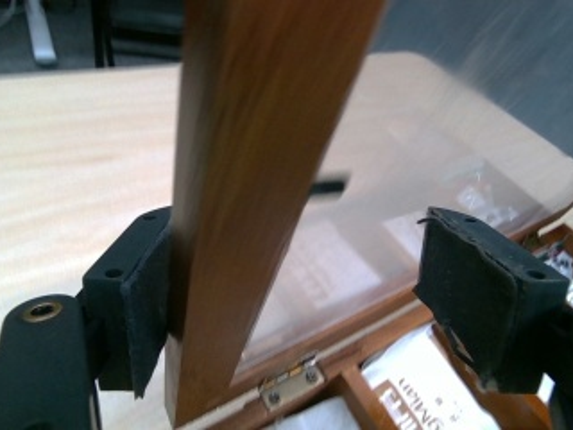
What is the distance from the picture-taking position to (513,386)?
0.235ft

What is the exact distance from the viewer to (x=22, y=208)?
0.714 ft

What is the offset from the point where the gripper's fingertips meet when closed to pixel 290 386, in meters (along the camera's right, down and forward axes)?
(-0.004, 0.053, 0.024)

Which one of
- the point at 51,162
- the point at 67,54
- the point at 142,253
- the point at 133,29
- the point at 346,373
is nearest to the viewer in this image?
the point at 142,253

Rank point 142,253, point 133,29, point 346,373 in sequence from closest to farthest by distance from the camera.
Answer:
point 142,253 → point 346,373 → point 133,29

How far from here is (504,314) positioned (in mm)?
68

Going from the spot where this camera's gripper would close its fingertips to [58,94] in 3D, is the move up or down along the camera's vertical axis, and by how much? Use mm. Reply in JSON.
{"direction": "up", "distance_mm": 102}

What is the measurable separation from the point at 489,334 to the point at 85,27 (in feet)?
6.15

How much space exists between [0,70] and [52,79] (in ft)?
4.16

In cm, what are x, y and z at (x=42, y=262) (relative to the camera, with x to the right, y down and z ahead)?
(-12.9, 2.5, 19.9)

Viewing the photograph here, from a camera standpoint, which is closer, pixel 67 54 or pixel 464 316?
pixel 464 316

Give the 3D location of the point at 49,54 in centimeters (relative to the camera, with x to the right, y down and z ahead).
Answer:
(-82.0, -55.4, 130.3)

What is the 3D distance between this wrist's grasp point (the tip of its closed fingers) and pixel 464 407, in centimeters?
11.0

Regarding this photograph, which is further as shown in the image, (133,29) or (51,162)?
(133,29)

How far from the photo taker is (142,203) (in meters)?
0.24

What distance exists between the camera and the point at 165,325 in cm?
7.9

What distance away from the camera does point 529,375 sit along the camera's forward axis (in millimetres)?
71

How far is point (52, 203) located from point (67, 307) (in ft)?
0.64

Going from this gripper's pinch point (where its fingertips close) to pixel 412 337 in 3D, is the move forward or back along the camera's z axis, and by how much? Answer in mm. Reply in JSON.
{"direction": "forward", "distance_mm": 58}

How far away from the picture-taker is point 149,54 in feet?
4.08

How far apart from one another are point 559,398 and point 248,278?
0.177 ft

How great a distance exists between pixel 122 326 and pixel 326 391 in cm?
10.8

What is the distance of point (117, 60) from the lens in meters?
1.41

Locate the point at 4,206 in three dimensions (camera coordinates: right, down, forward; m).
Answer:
(-0.162, -0.005, 0.216)

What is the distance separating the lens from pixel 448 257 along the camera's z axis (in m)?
0.08

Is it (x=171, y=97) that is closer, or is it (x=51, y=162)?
(x=51, y=162)

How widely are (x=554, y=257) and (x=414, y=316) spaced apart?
0.12 m
